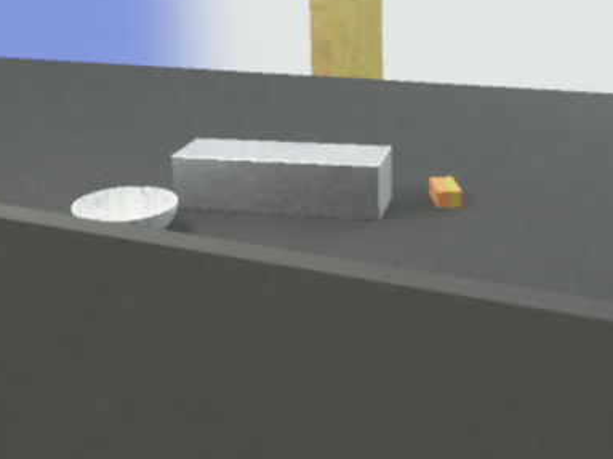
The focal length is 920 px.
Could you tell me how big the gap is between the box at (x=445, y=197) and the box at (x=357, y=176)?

4.4 centimetres

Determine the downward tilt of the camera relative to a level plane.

21°

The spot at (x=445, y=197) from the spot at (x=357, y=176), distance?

10.4 centimetres

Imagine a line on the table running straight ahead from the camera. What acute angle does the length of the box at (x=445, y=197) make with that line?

2°

